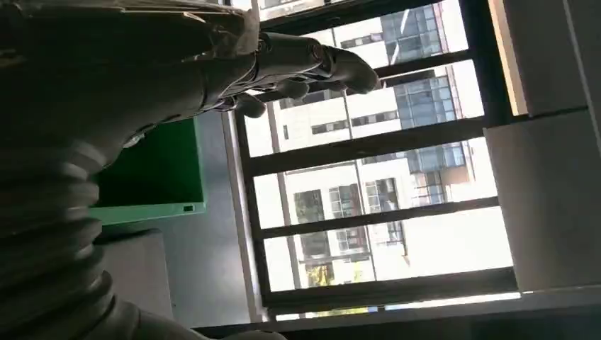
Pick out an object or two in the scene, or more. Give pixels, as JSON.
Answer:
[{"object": "box wall", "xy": [159, 167]}]

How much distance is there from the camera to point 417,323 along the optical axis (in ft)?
1.106
